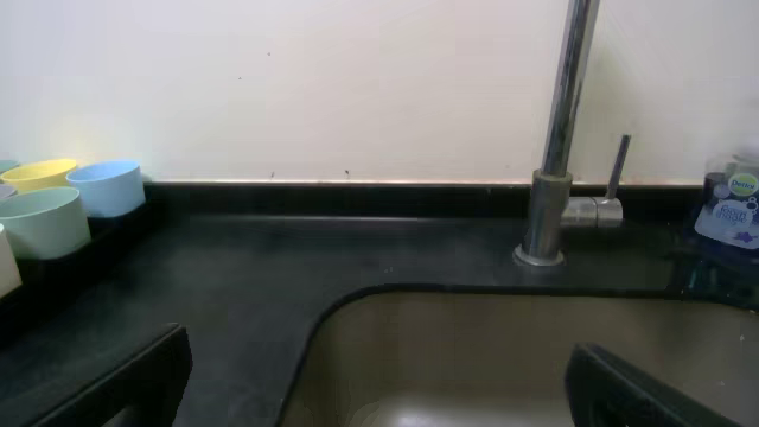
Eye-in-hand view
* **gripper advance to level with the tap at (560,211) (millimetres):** 270
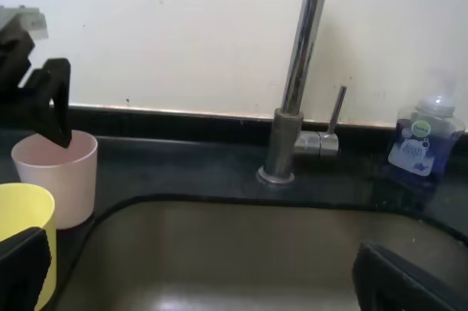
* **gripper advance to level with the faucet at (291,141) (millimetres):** 282
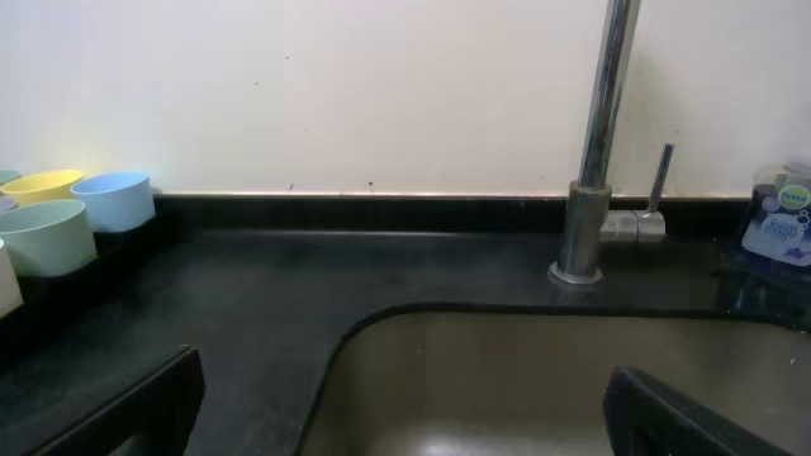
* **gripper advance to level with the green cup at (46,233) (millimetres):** 246
